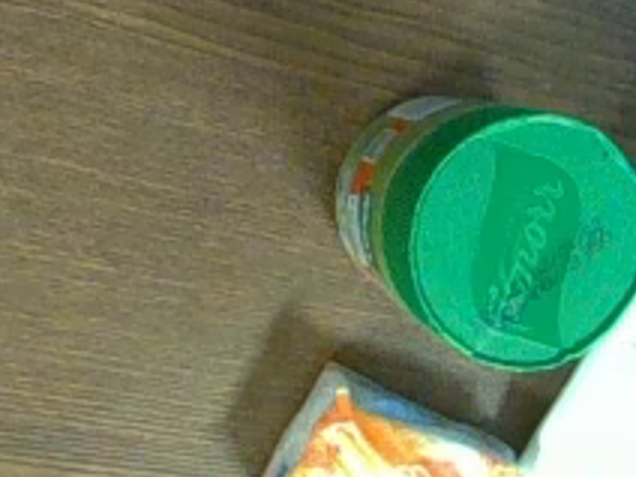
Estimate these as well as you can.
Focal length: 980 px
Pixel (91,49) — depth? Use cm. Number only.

29.9

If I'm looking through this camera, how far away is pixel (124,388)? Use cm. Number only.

32.1

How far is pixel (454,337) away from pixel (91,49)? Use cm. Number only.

14.3

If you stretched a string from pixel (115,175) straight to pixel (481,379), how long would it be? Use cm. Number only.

14.4

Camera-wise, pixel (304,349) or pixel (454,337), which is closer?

pixel (454,337)

